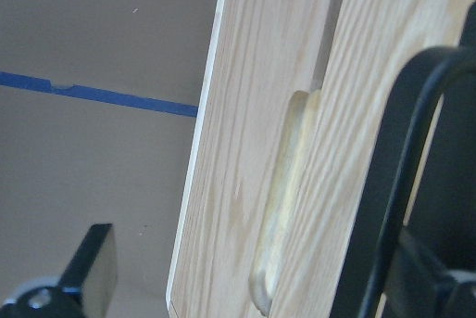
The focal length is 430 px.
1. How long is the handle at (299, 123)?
close to 12.2 centimeters
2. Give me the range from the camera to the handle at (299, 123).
Somewhere near 22.4 centimeters.
